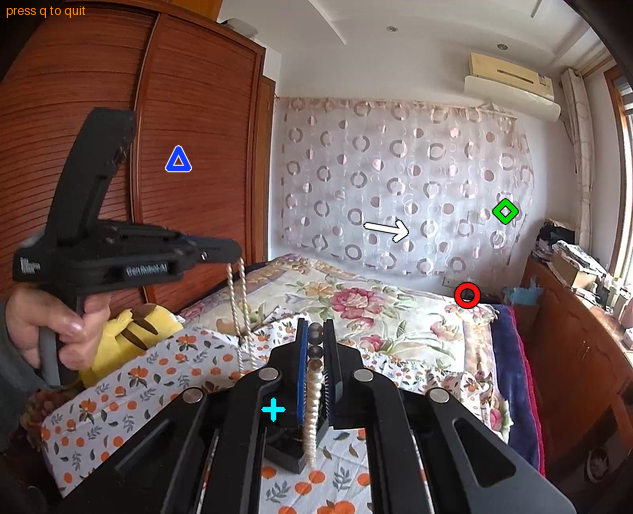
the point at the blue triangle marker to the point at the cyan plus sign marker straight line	1.09 meters
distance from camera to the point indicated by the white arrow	1.95 meters
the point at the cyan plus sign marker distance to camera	0.07 meters
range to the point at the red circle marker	1.79 meters
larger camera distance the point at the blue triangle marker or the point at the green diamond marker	The point at the green diamond marker
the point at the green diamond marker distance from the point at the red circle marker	0.79 meters
